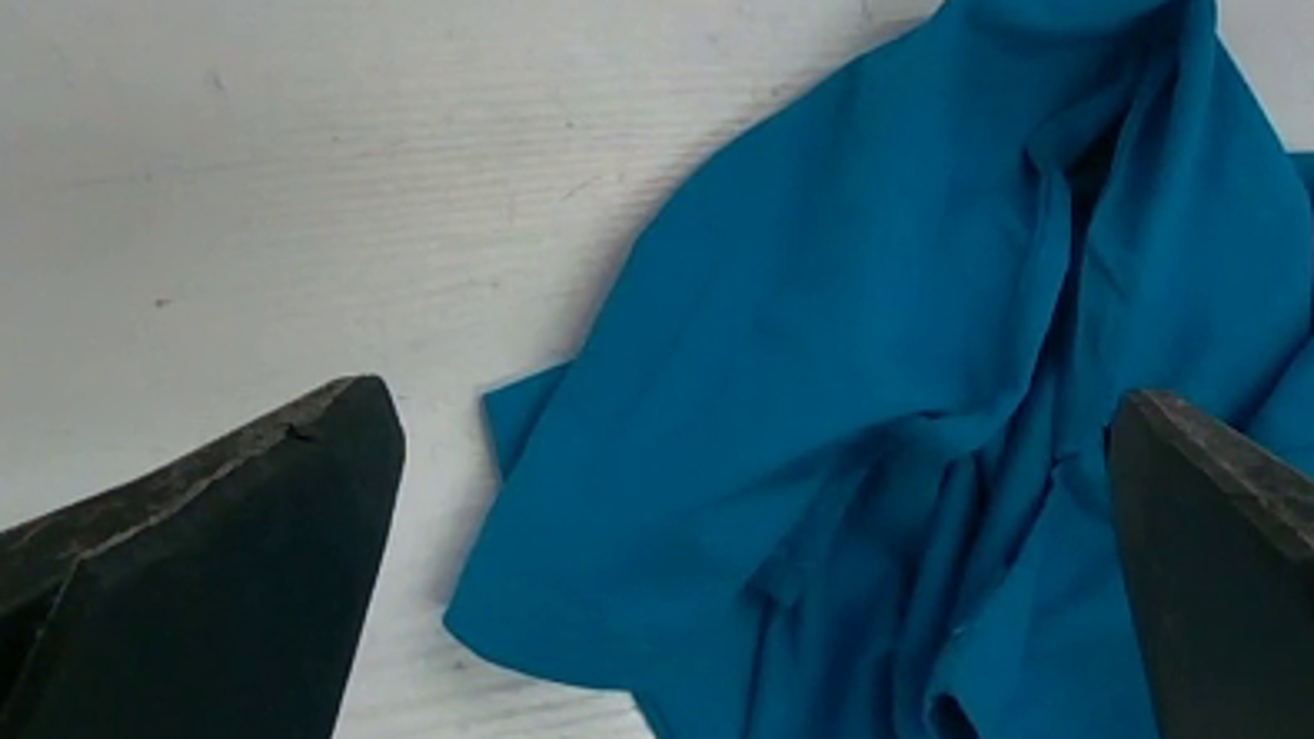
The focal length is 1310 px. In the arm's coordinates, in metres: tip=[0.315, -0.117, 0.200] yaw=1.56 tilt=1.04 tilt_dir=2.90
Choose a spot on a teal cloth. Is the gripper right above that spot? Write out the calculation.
Teal cloth: at (800, 514)
Spot straight below the gripper: (508, 416)
Offset right in the picture ≈ 0.060 m
Offset up in the picture ≈ -0.022 m
Picture right, in the arm's axes = (cos(yaw), sin(yaw)) = (cos(1.56), sin(1.56)) = (0.011, 1.000)
Picture up, in the arm's axes = (-sin(yaw), cos(yaw)) = (-1.000, 0.011)
Move = offset right · picture right + offset up · picture up = 0.060 · (0.011, 1.000) + (-0.022) · (-1.000, 0.011) = (0.023, 0.060) m
New position = tip + move = (0.315, -0.117) + (0.023, 0.060) = (0.338, -0.057) m
Length of the move = √(0.023² + 0.060²) = 0.064 m
Lined up (within 0.02 m)? 0.064 ≥ 0.02, so no
